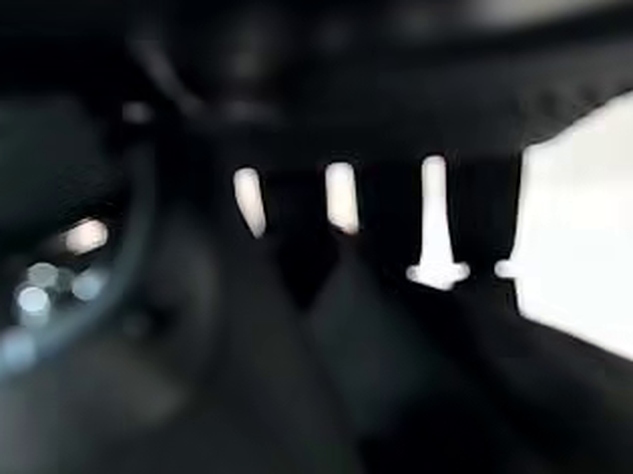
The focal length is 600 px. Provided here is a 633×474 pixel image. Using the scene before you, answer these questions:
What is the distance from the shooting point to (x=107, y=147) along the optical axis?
0.065m

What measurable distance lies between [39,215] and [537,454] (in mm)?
75

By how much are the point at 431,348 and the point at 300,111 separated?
2.17 inches

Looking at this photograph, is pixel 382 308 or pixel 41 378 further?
pixel 382 308

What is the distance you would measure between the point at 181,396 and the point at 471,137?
0.166 ft

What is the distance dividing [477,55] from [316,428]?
4.7 centimetres

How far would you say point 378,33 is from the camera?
0.059 meters

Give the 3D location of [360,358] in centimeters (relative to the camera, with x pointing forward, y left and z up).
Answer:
(10.7, -0.8, -2.1)

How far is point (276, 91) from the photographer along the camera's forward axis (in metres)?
0.066

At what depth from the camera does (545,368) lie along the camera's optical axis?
0.331ft

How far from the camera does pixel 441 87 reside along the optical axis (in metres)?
0.068

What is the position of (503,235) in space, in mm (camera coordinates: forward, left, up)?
(135, -43, 0)

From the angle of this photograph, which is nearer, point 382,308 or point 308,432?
point 308,432

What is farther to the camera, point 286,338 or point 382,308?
point 382,308

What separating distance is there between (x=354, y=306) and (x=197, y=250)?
2.14 inches

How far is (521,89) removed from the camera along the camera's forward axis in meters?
0.069

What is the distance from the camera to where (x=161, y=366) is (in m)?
0.062

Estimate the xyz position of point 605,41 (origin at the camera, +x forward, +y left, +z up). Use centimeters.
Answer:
(6.0, -3.0, 2.1)

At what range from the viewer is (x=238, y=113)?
0.225 feet

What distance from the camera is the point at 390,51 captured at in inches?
2.40

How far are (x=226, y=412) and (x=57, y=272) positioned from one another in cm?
2.3
